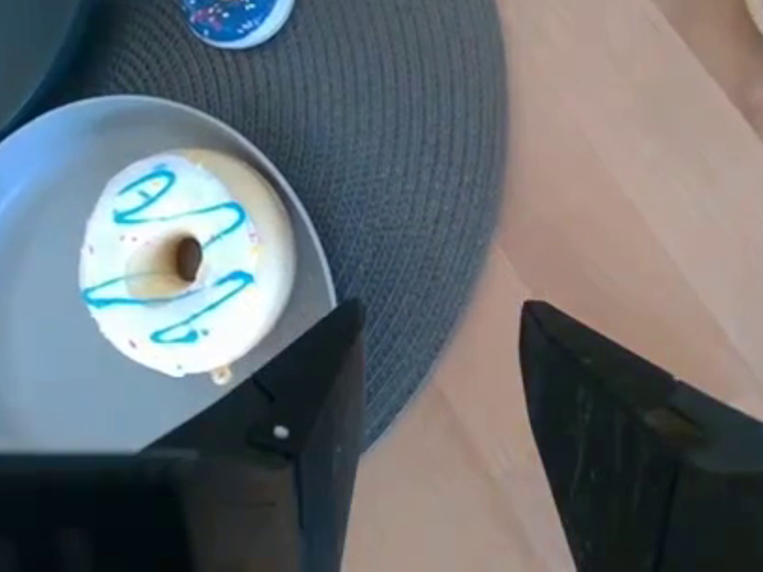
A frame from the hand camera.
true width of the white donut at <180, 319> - 0.082 m
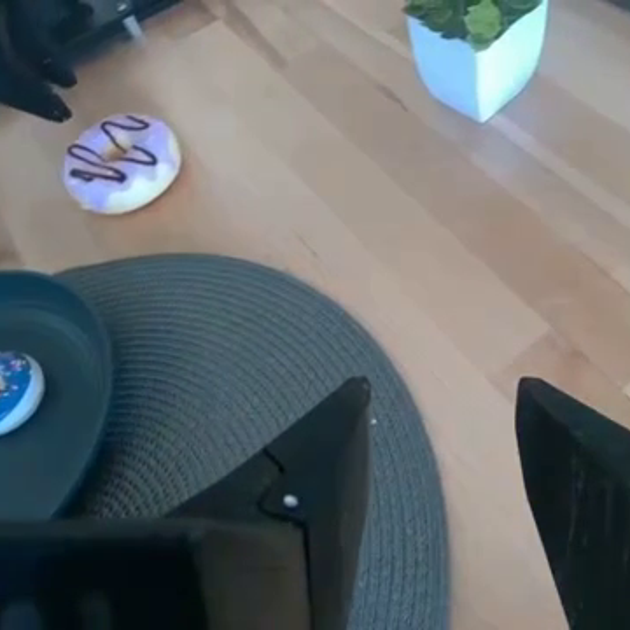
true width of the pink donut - 0.081 m
